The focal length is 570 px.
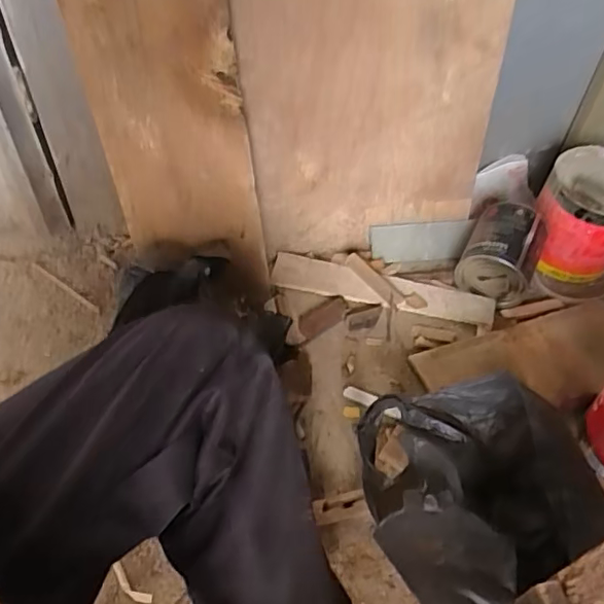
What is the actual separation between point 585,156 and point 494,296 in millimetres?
263

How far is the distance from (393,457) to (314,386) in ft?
0.483

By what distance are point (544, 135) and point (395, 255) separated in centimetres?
35.3

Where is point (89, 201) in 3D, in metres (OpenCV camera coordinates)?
(-0.353, -0.167, 0.969)

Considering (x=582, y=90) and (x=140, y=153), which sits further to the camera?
(x=582, y=90)

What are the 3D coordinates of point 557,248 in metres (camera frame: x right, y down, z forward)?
(0.405, -0.084, 0.901)

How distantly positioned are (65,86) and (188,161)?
0.670ft

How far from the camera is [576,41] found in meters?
0.897

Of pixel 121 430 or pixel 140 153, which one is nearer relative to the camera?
pixel 121 430

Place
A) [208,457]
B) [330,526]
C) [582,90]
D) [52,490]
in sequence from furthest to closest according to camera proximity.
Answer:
[582,90] > [330,526] > [208,457] > [52,490]

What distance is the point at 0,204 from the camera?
37.51 inches

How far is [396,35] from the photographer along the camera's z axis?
746 millimetres

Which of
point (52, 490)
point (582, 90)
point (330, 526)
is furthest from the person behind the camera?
point (582, 90)

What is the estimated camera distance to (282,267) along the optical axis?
0.919 meters

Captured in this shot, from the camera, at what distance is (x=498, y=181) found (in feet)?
3.382

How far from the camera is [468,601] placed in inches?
20.50

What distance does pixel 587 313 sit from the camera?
2.875ft

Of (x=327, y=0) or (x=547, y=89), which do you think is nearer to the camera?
(x=327, y=0)

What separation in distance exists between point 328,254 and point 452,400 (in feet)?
1.208

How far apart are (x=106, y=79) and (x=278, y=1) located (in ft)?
0.720

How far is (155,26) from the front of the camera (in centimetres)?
66.6

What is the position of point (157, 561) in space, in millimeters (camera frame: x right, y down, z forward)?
(-171, 309, 678)

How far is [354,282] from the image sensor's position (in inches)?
35.34
